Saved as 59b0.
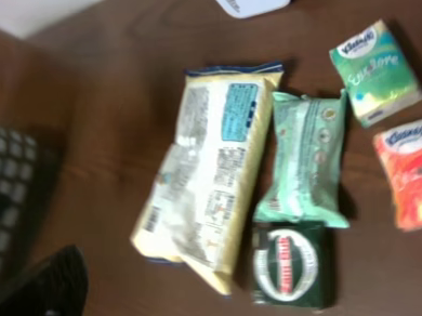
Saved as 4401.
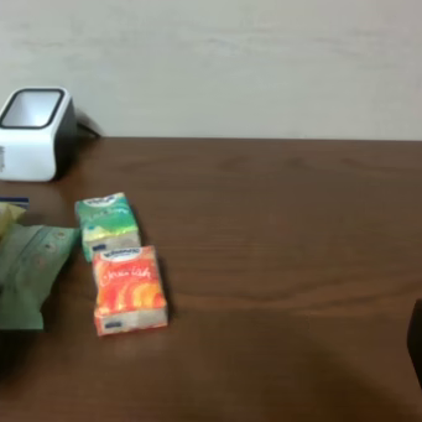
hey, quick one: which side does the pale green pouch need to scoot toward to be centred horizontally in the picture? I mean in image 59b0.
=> Left
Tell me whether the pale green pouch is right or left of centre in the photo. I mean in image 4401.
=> Left
